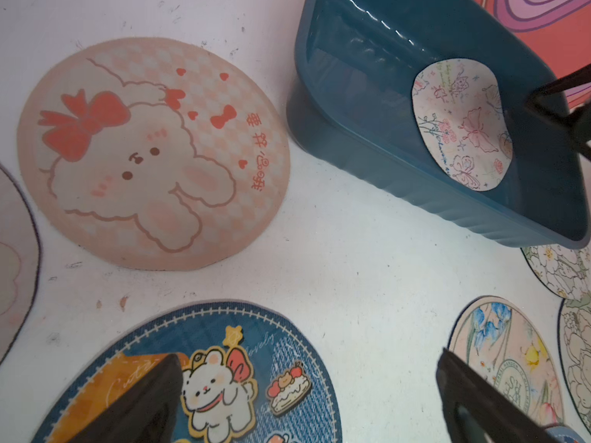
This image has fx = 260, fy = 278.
Looking at this image, is the blue-rimmed bear coaster located at (215, 390) to the left of the gripper? Yep
Which direction in the image, down or up, should the blue-rimmed bear coaster located at (215, 390) be moved toward the pink puppy coaster located at (153, 155)? Up
The pink puppy coaster located at (153, 155) left of the hand? Yep
